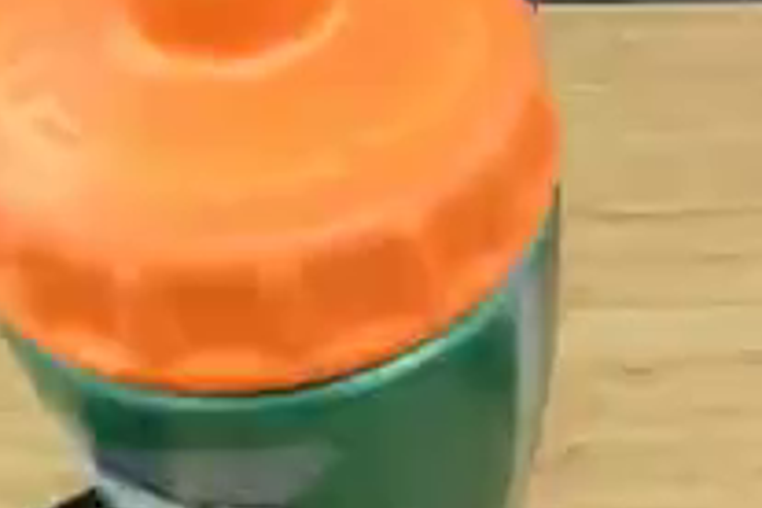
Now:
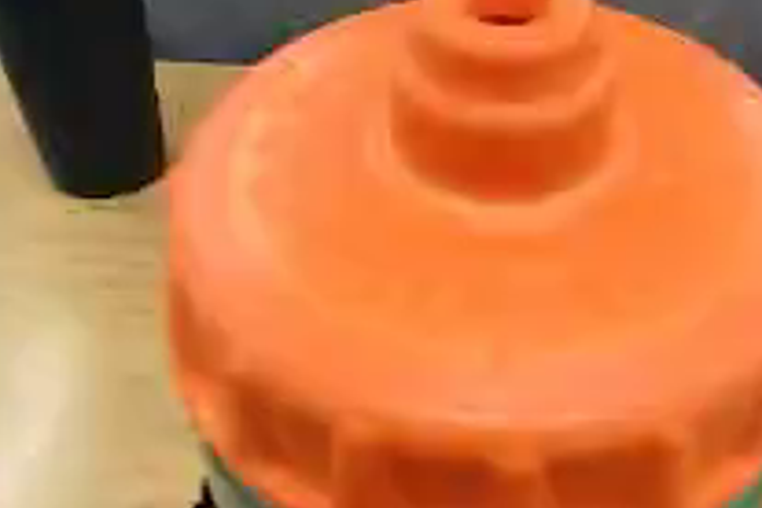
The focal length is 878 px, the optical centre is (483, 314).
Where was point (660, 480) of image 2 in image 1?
moved
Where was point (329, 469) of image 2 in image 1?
moved
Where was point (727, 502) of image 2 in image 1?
moved
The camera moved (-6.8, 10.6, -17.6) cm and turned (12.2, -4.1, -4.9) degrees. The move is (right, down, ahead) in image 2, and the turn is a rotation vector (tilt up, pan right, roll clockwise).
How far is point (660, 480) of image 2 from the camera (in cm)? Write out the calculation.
Same point in image 1: it moved, so can't triangulate
Depth by eye ≈ 7.7 cm
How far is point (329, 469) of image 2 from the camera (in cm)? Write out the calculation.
Same point in image 1: it moved, so can't triangulate
Depth by eye ≈ 8.5 cm
